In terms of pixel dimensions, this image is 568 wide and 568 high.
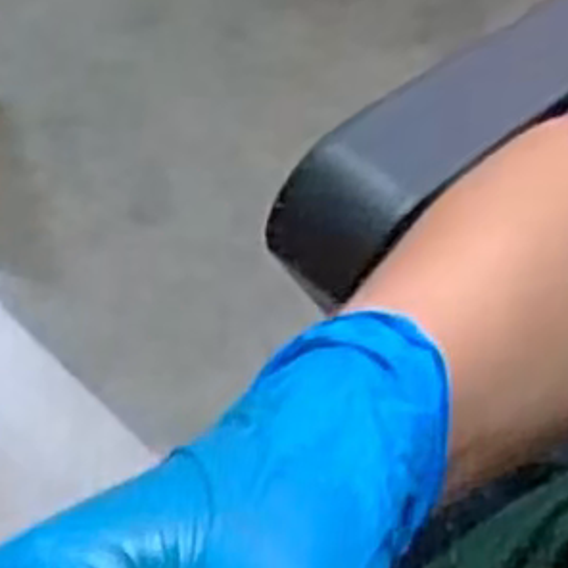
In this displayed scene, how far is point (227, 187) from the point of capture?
126.0 centimetres

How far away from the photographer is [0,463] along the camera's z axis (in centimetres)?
48.9

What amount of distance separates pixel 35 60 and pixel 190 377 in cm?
40.6

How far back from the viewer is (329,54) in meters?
1.346

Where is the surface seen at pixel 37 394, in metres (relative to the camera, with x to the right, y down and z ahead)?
(-0.094, 0.042, 0.504)

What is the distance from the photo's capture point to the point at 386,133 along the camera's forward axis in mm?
577

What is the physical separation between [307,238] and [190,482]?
0.332 meters

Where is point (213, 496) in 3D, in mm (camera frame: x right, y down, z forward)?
(-13, 38, 241)

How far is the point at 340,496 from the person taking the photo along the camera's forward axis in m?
0.250

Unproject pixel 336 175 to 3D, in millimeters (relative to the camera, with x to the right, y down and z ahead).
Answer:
(22, -47, 572)

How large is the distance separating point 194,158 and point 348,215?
731mm

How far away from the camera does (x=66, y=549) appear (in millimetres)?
227

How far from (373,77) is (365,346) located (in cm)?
106.3

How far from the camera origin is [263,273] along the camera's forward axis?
1.187m

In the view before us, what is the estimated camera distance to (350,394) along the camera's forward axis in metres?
0.276

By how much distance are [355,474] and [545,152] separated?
0.178m

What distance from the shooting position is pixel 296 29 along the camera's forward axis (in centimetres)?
136.0
